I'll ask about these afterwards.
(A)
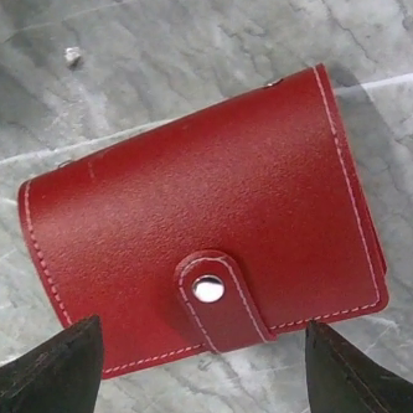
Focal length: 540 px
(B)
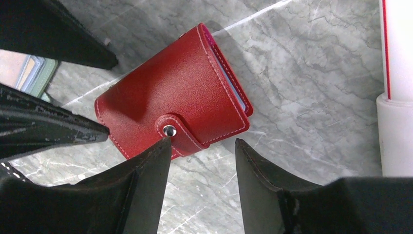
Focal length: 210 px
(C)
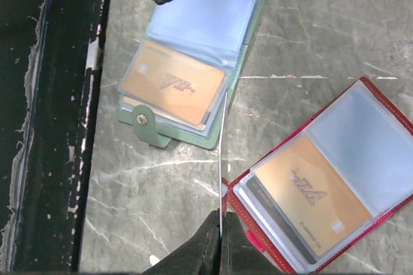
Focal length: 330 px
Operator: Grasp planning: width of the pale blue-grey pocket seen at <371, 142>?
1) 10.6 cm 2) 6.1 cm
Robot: 2)
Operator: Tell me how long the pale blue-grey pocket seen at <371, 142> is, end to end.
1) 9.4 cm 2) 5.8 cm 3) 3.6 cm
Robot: 1)
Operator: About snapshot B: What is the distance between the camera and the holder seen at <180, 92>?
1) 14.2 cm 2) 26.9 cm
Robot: 1)
